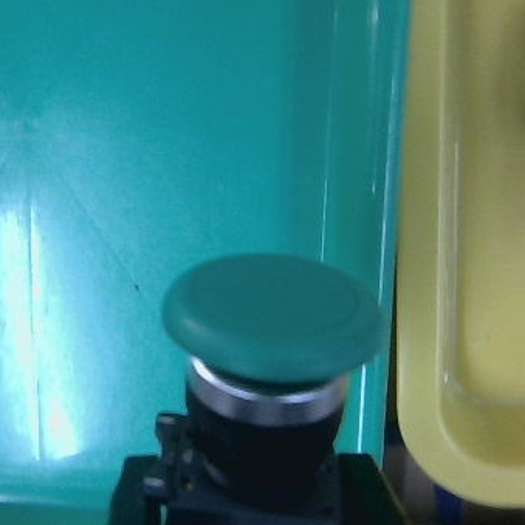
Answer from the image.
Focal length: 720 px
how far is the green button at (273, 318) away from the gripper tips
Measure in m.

It's 0.051 meters.

